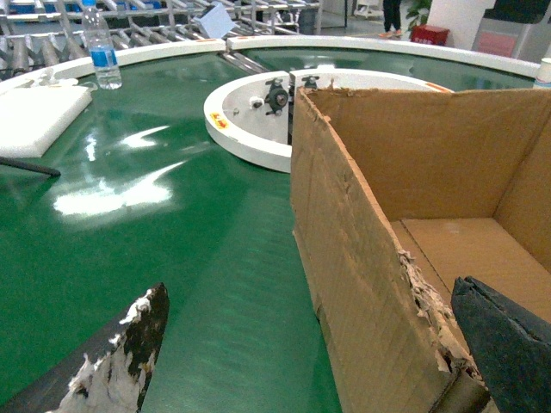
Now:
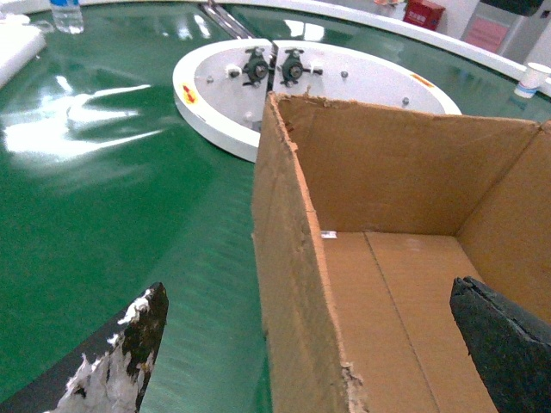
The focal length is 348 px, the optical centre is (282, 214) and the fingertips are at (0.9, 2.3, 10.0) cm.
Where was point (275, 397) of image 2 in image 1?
[336, 363]
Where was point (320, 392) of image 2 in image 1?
[382, 300]
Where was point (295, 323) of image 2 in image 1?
[349, 265]
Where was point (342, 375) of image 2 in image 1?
[401, 262]
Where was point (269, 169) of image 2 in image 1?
[306, 152]
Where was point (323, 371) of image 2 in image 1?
[382, 278]
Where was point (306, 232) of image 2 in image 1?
[349, 177]
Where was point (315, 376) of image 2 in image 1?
[375, 293]
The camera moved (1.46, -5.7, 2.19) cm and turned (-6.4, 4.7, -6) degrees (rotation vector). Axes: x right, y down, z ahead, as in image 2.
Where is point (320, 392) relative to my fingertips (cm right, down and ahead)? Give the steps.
Match in image 1: (382, 300)
Lens distortion: small
With the camera's turn undone = (382, 300) rotated by (6.4, -4.7, 6) degrees = (343, 267)
Shift in y = 267 - 392 = -125 px
Pixels from centre = 267 - 214 = 53 px
Depth = (focal length · move down - pixels from centre · move ahead) / shift = (348 · (-5.7) - 53 · 2.19) / (-125) = (-1983.6 - 116.07) / (-125) = -2099.67 / (-125) = 16.8 cm
Right of the camera = (x - centre x) · depth / focal length = (320 - 282) · 16.8 / 348 = 1.8 cm
Down from the camera = (y - centre y) · depth / focal length = (392 - 214) · 16.8 / 348 = 8.6 cm
Offset = (right, down, depth) - fingertips = (1.8, 8.6, 16.8) - (0.9, 2.3, 10.0) = (0.9, 6.3, 6.8) cm
Between the fingers? no
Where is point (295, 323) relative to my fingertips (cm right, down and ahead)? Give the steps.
Match in image 1: (349, 265)
Lens distortion: small
With the camera's turn undone = (349, 265) rotated by (6.4, -4.7, 6) degrees = (316, 231)
Shift in y = 231 - 323 = -92 px
Pixels from centre = 231 - 214 = 17 px
Depth = (focal length · move down - pixels from centre · move ahead) / shift = (348 · (-5.7) - 17 · 2.19) / (-92) = (-1983.6 - 37.23) / (-92) = -2020.83 / (-92) = 22.0 cm
Right of the camera = (x - centre x) · depth / focal length = (295 - 282) · 22.0 / 348 = 0.8 cm
Down from the camera = (y - centre y) · depth / focal length = (323 - 214) · 22.0 / 348 = 6.9 cm
Offset = (right, down, depth) - fingertips = (0.8, 6.9, 22.0) - (0.9, 2.3, 10.0) = (-0.1, 4.6, 12.0) cm
Between the fingers? no
